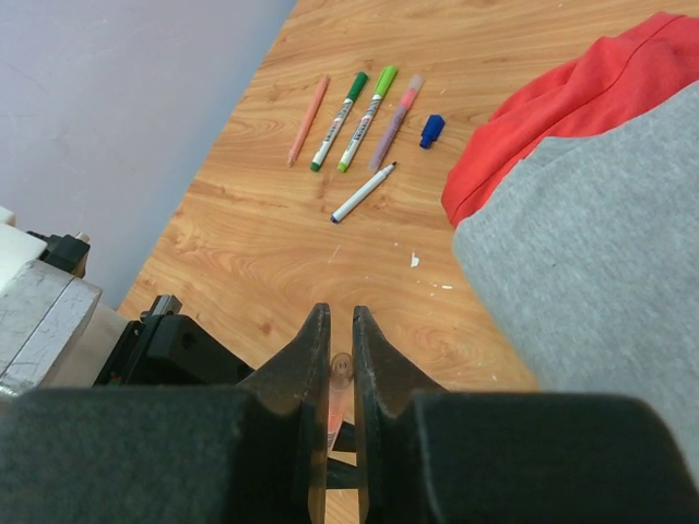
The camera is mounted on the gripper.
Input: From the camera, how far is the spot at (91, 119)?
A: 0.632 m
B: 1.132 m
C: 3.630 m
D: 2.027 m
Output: A: 0.632 m
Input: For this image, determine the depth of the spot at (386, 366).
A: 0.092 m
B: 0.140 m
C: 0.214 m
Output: A: 0.092 m
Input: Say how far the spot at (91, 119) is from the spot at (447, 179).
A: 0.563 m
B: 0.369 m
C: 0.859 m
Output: A: 0.563 m
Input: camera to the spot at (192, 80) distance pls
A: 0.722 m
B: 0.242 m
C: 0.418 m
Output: A: 0.722 m
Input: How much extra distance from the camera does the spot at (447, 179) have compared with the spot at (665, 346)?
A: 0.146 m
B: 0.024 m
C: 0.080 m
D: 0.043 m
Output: A: 0.146 m
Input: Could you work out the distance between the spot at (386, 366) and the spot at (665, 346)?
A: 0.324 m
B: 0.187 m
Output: B: 0.187 m
